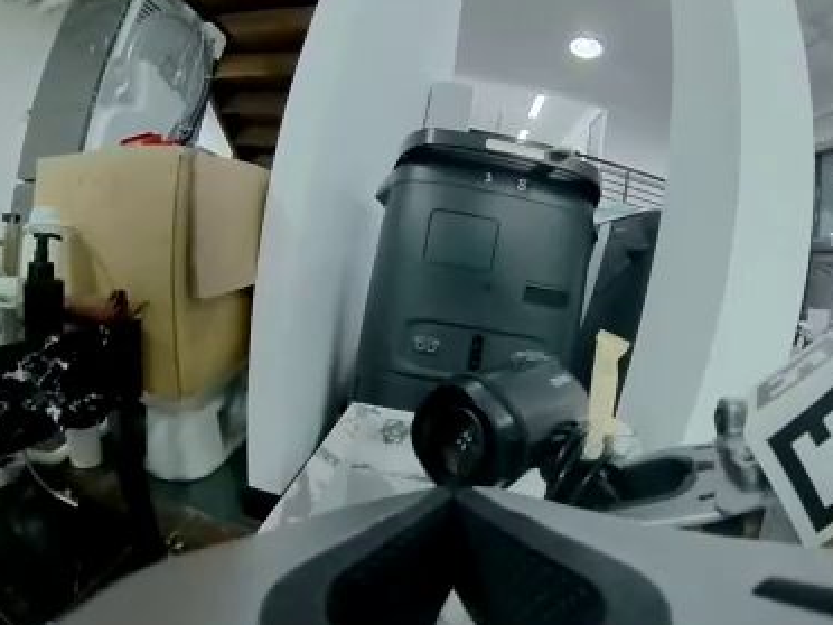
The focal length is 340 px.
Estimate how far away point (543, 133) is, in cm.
582.5
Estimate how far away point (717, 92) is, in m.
0.457
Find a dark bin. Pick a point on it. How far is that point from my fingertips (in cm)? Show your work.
Where the fingertips would meet: pixel (473, 482), depth ≈ 11.0 cm
Dark bin: pixel (489, 287), depth ≈ 76.2 cm
Ahead = object depth - fingertip depth = 76.2 - 11.0 = 65.2 cm
Right of the fingertips ≈ 8.1 cm
Down from the fingertips ≈ -14.2 cm
Total distance = sqrt(ahead^2 + right^2 + down^2) = sqrt(65.2^2 + 8.1^2 + (-14.2)^2) = 67.2 cm
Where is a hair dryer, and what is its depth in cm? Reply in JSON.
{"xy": [498, 422], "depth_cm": 16.1}
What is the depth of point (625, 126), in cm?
561.7
